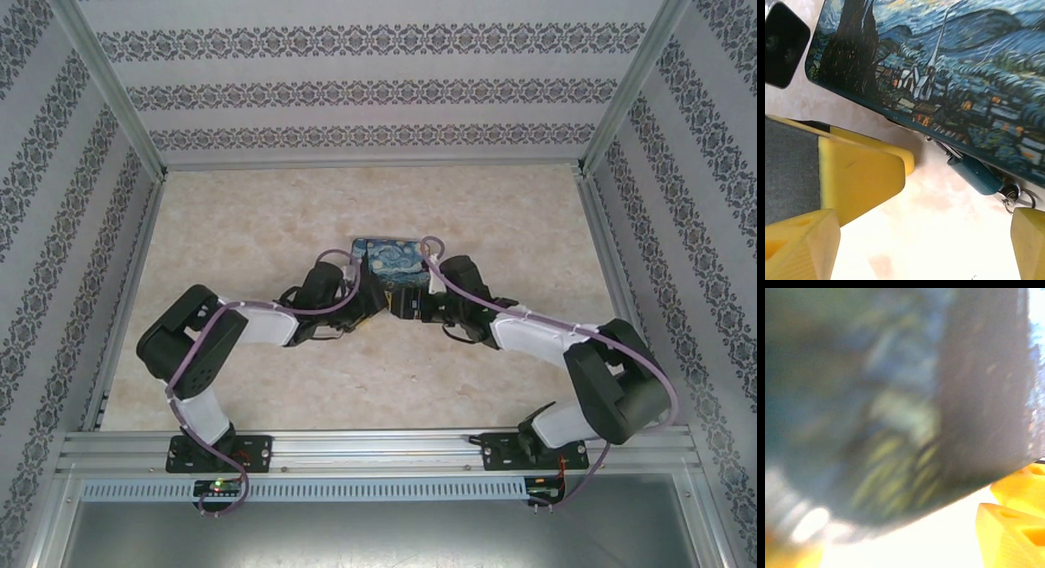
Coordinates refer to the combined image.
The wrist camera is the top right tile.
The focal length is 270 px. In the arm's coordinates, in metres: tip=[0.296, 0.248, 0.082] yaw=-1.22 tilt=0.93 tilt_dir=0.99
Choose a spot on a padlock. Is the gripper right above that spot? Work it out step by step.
Padlock: at (978, 173)
Spot straight below the gripper: (1005, 208)
Error right in the image ≈ -0.003 m
Error up in the image ≈ 0.018 m
Image right, in the arm's axes = (cos(yaw), sin(yaw)) = (cos(-1.22), sin(-1.22)) = (0.344, -0.939)
Image up, in the arm's axes = (-sin(yaw), cos(yaw)) = (0.939, 0.344)
Move = error right * image right + error up * image up = -0.003 * (0.344, -0.939) + 0.018 * (0.939, 0.344) = (0.016, 0.009) m
Target = tip + move = (0.296, 0.248) + (0.016, 0.009) = (0.312, 0.257) m
Length of the move = sqrt(0.016^2 + 0.009^2) = 0.018 m
Lined up (within 0.02 m)? 0.018 < 0.02, so yes
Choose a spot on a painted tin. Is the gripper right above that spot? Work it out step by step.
Painted tin: at (1012, 57)
Spot straight below the gripper: (1005, 208)
Error right in the image ≈ 0.037 m
Error up in the image ≈ 0.049 m
Image right, in the arm's axes = (cos(yaw), sin(yaw)) = (cos(-1.22), sin(-1.22)) = (0.344, -0.939)
Image up, in the arm's axes = (-sin(yaw), cos(yaw)) = (0.939, 0.344)
Move = error right * image right + error up * image up = 0.037 * (0.344, -0.939) + 0.049 * (0.939, 0.344) = (0.059, -0.018) m
Target = tip + move = (0.296, 0.248) + (0.059, -0.018) = (0.355, 0.230) m
Length of the move = sqrt(0.059^2 + (-0.018)^2) = 0.062 m
Lined up (within 0.02 m)? 0.062 >= 0.02, so no
